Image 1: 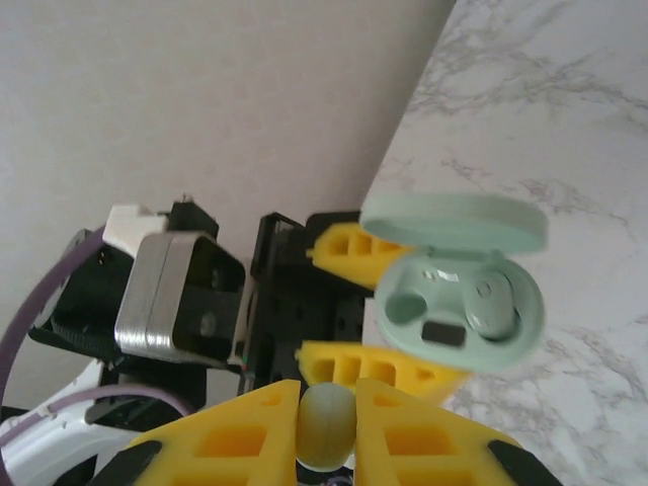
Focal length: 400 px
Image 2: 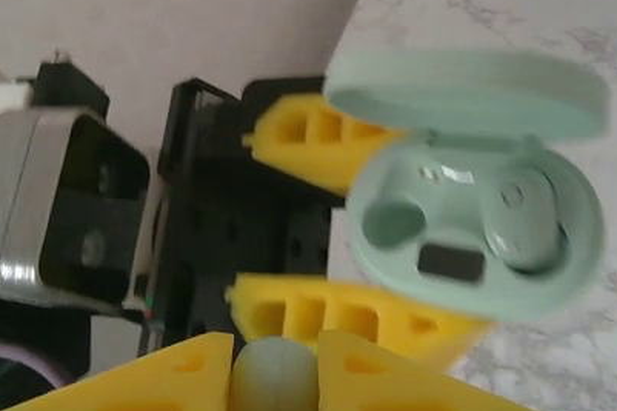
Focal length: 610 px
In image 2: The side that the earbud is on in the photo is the right.
